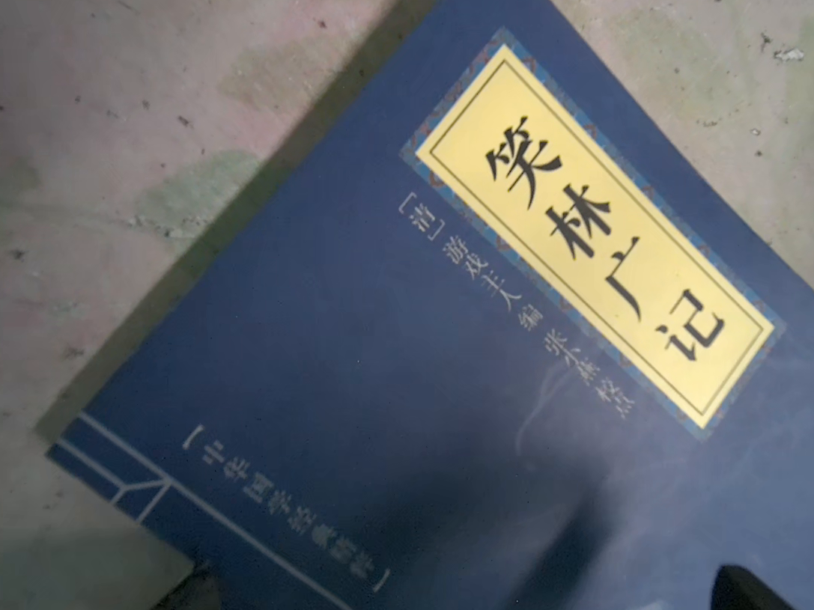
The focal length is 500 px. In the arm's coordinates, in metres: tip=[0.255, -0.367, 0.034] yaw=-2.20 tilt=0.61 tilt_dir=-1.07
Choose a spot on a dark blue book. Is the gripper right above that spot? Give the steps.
Dark blue book: at (494, 397)
Going straight down, the gripper lands at: (440, 563)
Offset right in the picture ≈ 0.011 m
Offset up in the picture ≈ 0.032 m
Picture right, in the arm's axes = (cos(yaw), sin(yaw)) = (cos(-2.20), sin(-2.20)) = (-0.589, -0.808)
Picture up, in the arm's axes = (-sin(yaw), cos(yaw)) = (0.808, -0.589)
Move = offset right · picture right + offset up · picture up = 0.011 · (-0.589, -0.808) + 0.032 · (0.808, -0.589) = (0.019, -0.028) m
New position = tip + move = (0.255, -0.367) + (0.019, -0.028) = (0.274, -0.395) m
Length of the move = √(0.019² + (-0.028)²) = 0.034 m
Lined up (within 0.02 m)? 0.034 ≥ 0.02, so no
